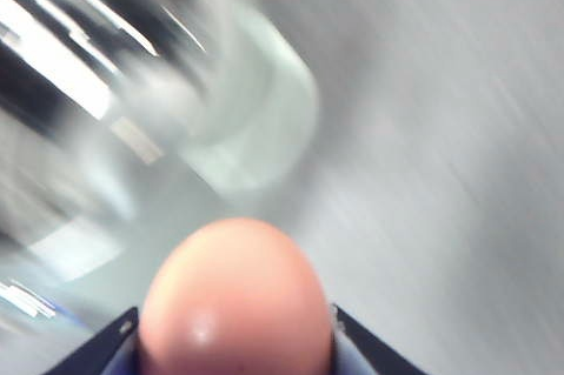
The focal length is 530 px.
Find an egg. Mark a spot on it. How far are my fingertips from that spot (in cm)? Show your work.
Where the fingertips would meet: pixel (233, 320), depth ≈ 13.4 cm
Egg: pixel (237, 326), depth ≈ 9.9 cm
Forward = object depth - fingertip depth = 9.9 - 13.4 = -3.5 cm
Right of the fingertips ≈ 0.1 cm
Down from the fingertips ≈ -0.6 cm
Distance = √(forward² + right² + down²) = √((-3.5)² + 0.1² + (-0.6)²) = 3.6 cm
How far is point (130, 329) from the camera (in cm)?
11.5
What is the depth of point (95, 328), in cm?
32.8
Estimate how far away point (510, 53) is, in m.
0.326
